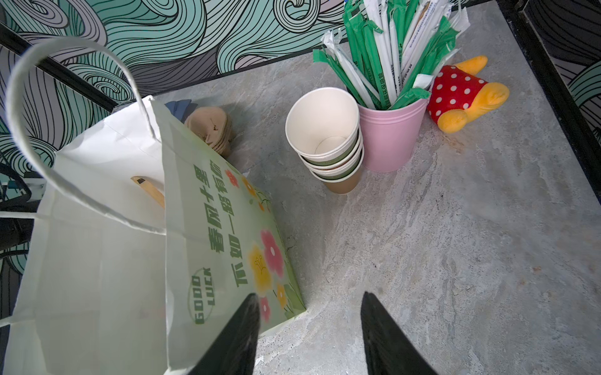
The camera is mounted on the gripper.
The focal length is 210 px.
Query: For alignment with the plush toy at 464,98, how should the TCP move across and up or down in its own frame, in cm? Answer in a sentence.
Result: In the end effector's frame, pointing the fingers straight at the plush toy at 464,98 calls for a shift of 24.4 cm to the right and 5.2 cm up.
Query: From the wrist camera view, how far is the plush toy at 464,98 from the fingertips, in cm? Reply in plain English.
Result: Straight-line range from the fingertips to the plush toy at 464,98: 38.0 cm.
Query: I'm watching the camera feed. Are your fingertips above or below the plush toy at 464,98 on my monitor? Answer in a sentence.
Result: In the image, the fingertips are below the plush toy at 464,98.
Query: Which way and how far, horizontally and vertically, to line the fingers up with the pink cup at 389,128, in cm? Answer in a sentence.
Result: The gripper is lined up with the pink cup at 389,128 once it moves 10.5 cm to the right and 2.6 cm up.
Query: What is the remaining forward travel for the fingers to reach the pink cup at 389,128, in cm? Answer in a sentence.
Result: The forward distance from the fingertips along the tool axis to the pink cup at 389,128 is 20.7 cm.
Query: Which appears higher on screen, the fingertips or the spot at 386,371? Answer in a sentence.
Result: In the image, the fingertips appear higher than the spot at 386,371.
